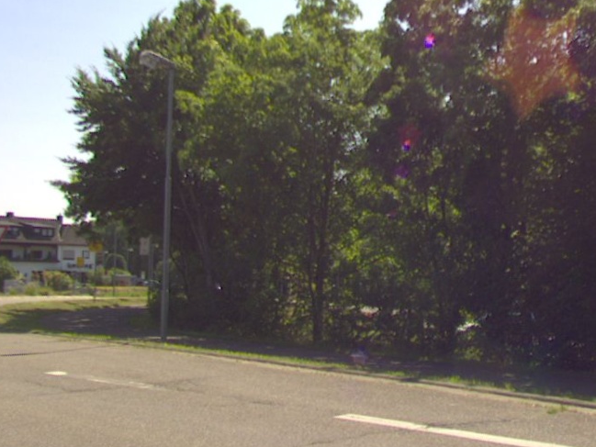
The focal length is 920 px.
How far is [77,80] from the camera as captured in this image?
31.6m

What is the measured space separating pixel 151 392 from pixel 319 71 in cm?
1512

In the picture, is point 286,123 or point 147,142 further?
point 147,142

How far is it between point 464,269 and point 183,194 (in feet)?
48.4

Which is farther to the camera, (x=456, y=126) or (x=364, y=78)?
(x=364, y=78)

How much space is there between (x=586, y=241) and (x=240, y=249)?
14.0m

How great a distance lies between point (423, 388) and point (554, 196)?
757 centimetres

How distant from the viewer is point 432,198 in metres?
23.1

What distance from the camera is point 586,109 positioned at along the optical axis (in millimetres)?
16486

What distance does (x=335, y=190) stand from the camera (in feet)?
89.0

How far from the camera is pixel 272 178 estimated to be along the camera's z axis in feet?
83.1

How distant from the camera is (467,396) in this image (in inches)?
390

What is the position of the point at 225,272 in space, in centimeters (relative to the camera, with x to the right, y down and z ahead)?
(-229, 152, 2974)

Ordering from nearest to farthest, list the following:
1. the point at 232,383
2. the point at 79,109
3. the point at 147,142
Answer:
the point at 232,383 < the point at 147,142 < the point at 79,109

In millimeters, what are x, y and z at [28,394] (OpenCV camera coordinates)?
(-3152, 1964, 11039)

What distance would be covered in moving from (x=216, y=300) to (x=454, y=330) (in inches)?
483

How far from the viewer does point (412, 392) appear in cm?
1041

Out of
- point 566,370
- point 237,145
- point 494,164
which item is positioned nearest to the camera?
point 566,370

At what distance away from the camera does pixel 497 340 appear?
725 inches

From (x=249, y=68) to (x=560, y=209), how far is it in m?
12.0

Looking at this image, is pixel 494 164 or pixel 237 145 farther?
pixel 237 145

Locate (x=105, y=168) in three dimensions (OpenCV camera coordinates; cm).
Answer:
(-727, -204, 3570)

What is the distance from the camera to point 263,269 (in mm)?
29526
